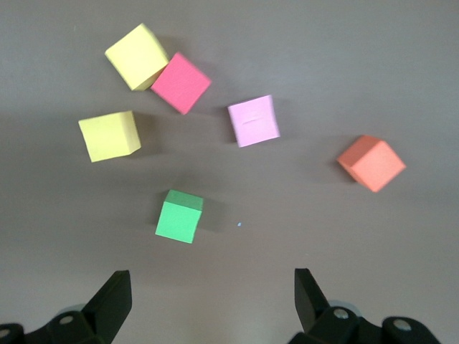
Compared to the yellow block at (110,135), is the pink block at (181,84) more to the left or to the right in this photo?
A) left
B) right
B) right
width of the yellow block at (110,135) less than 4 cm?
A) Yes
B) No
B) No
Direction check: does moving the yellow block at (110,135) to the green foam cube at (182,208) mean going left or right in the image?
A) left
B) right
B) right
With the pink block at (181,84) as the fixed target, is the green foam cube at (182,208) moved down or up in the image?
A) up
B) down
A) up
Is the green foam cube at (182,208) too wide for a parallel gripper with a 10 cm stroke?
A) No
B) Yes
A) No
